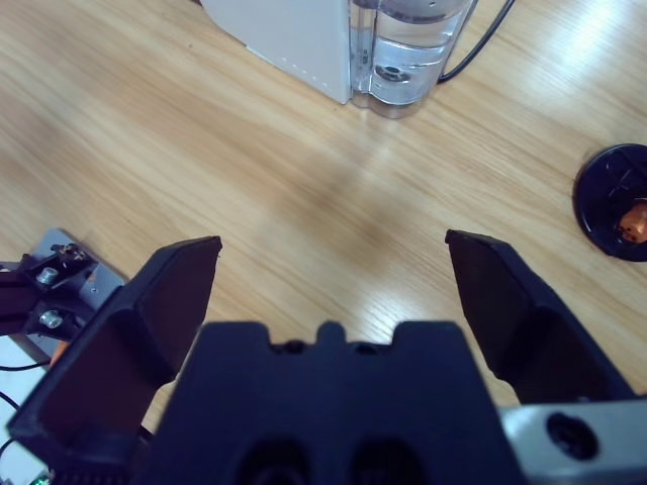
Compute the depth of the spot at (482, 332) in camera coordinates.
Roughly 0.099 meters.
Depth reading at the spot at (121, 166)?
Roughly 0.318 meters.
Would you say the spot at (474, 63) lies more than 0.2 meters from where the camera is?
Yes.
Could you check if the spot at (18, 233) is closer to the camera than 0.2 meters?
No.
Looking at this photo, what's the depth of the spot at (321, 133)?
Roughly 0.305 meters.
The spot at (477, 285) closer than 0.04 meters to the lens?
No.
